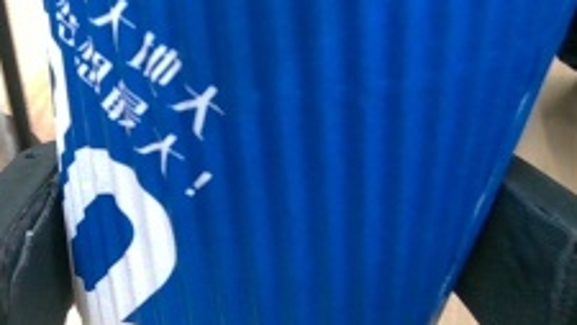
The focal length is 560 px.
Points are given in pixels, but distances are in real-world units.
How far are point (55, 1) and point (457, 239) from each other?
55mm

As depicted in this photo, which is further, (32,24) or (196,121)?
(32,24)

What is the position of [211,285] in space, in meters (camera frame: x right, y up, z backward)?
(-0.009, -0.014, -0.065)

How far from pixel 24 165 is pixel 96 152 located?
0.03 meters

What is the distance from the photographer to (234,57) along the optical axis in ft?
0.17

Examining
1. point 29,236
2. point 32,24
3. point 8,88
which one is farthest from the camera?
point 32,24

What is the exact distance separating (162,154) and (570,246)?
1.93 inches

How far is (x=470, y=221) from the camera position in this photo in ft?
0.24

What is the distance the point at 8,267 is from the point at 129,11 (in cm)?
3.7

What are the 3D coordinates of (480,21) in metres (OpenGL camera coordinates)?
(0.017, 0.013, -0.053)

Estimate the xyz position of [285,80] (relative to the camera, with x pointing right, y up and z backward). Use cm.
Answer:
(0.0, 0.8, -5.2)

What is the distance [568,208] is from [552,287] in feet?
0.03

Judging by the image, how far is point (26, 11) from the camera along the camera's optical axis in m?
0.31

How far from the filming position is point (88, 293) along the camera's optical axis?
76mm

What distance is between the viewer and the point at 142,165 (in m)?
0.06

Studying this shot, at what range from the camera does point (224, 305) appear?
66mm

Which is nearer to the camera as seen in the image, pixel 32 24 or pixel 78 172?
pixel 78 172

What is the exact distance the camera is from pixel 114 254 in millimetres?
68

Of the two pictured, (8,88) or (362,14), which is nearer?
(362,14)

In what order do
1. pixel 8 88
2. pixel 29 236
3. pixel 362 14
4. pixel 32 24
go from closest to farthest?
1. pixel 362 14
2. pixel 29 236
3. pixel 8 88
4. pixel 32 24

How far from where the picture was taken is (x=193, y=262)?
63 millimetres

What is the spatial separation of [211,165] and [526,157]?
268mm

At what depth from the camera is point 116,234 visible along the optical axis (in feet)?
0.22
